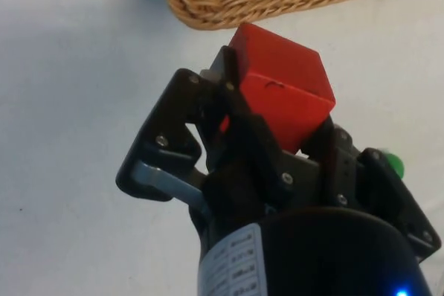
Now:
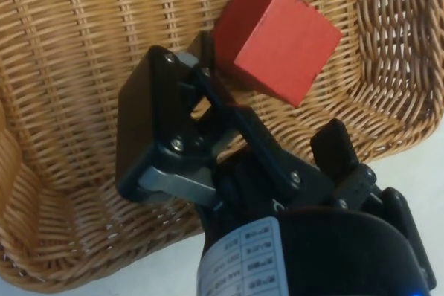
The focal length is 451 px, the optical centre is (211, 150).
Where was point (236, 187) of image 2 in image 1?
moved
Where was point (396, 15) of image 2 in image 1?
out of view
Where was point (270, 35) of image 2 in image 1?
out of view
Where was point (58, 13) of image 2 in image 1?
out of view
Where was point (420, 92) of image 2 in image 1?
out of view
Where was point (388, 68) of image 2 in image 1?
out of view
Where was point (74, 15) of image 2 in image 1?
out of view
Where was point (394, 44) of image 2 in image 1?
out of view
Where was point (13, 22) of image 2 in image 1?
out of view
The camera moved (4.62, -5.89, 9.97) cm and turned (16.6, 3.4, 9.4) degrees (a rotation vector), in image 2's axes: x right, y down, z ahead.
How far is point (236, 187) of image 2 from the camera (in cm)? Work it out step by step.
In image 1: it moved, so can't triangulate
Depth by eye ≈ 14.7 cm
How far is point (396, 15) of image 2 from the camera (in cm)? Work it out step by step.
In image 1: out of view, so can't triangulate
Depth by eye ≈ 30.2 cm
